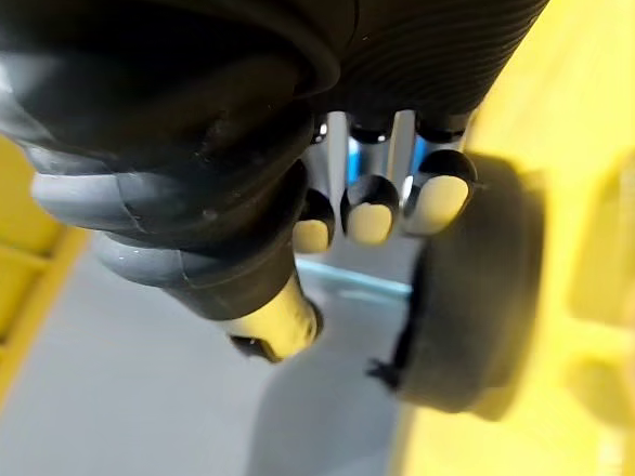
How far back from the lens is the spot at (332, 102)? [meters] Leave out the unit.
0.088
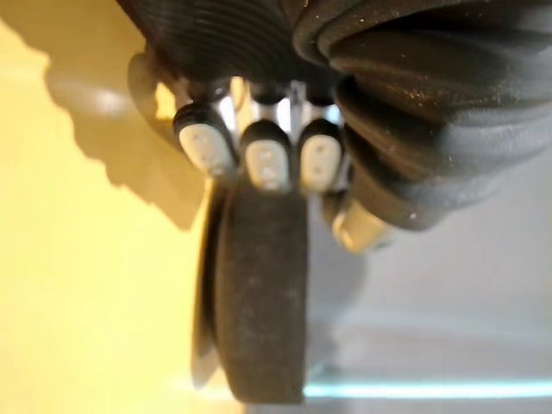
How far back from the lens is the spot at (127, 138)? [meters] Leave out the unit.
0.121
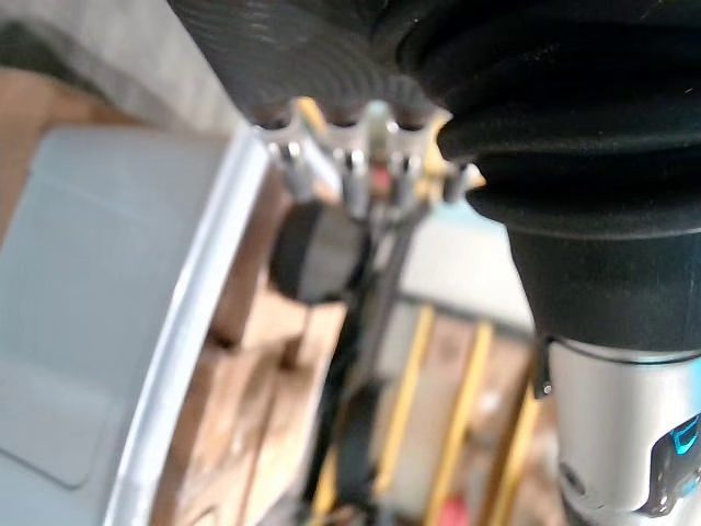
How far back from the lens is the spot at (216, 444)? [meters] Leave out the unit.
0.336
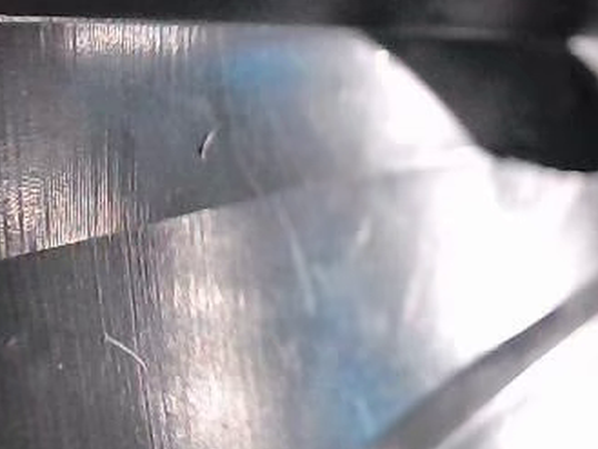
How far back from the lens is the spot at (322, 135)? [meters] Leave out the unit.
0.085
